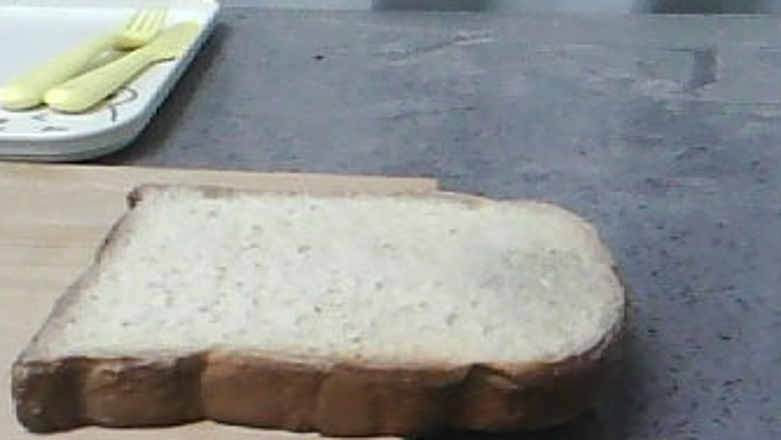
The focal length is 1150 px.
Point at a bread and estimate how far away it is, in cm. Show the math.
Location: (337, 312)
Endpoints: (55, 308), (626, 317)
Size in the image = √((626 − 55)² + (317 − 308)²) = 571 px
Real size ≈ 13.4 cm
Distance from the camera = focal length × real size / size in the image = 1150 × 13.4 / 571 = 27.0 cm
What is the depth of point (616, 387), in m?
0.304
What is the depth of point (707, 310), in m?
0.345
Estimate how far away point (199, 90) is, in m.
0.546
